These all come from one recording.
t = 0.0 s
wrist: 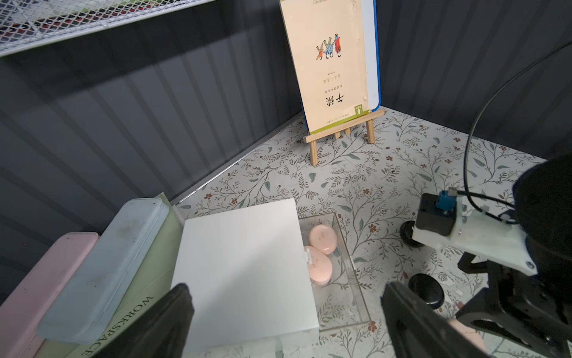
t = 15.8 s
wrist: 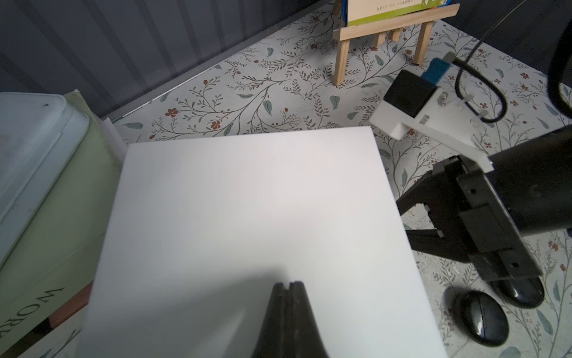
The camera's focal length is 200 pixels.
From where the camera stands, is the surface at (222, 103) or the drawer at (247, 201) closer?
drawer at (247, 201)
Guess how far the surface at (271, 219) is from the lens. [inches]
4.4
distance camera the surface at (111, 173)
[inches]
6.9
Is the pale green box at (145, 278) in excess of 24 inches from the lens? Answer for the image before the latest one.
No
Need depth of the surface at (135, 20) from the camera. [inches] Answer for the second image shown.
11.4
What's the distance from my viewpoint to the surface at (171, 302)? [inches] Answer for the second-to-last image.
3.2
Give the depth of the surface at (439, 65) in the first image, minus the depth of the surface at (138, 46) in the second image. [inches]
9.6
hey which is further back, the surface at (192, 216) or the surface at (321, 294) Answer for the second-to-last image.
surface at (192, 216)
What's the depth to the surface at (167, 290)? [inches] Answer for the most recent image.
3.8
